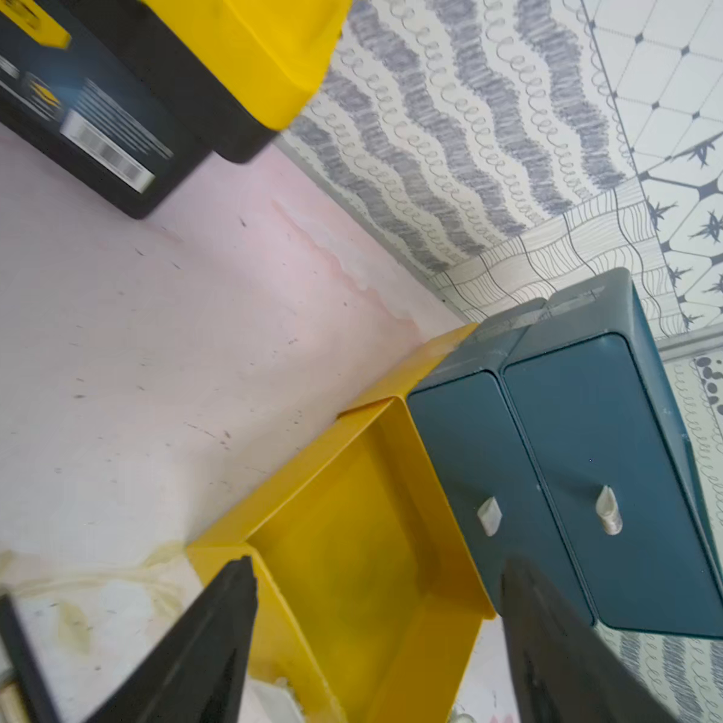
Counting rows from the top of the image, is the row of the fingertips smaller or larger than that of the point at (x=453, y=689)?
Smaller

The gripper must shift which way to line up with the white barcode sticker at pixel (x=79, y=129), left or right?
Left

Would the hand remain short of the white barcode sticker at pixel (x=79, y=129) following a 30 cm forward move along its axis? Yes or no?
No

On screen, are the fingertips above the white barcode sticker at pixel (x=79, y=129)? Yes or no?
No

